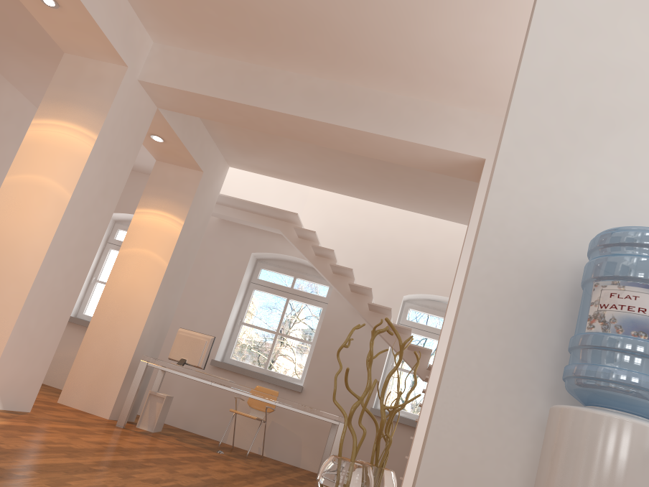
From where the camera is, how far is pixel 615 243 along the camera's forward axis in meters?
1.99

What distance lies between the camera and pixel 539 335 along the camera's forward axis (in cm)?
230

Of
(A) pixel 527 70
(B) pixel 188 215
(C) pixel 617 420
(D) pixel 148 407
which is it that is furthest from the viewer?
(B) pixel 188 215

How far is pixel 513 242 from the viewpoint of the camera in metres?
2.41

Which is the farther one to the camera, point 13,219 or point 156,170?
point 156,170

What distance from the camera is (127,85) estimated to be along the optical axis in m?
5.62

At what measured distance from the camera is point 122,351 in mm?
7114

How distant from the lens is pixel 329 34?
489 centimetres

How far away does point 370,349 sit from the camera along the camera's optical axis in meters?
2.45

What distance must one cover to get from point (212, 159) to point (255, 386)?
3.14 m

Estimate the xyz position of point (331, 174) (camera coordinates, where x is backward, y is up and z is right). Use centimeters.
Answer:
(-759, 83, 8)

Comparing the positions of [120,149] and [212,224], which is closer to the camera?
[120,149]

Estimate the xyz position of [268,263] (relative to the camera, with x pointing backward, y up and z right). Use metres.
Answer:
(-9.63, -0.30, -0.84)

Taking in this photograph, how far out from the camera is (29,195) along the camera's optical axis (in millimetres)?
5290

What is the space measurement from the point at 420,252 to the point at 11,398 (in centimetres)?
561

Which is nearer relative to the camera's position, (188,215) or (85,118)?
(85,118)

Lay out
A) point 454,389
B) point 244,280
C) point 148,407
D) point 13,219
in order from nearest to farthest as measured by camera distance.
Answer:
point 454,389, point 13,219, point 148,407, point 244,280

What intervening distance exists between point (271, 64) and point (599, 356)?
4346mm

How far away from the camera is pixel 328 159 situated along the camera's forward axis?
23.6 feet

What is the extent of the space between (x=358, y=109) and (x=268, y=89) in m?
0.82

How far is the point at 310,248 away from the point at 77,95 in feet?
12.6

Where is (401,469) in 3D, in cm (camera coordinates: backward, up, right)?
(-820, -292, 100)

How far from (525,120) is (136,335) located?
565 centimetres
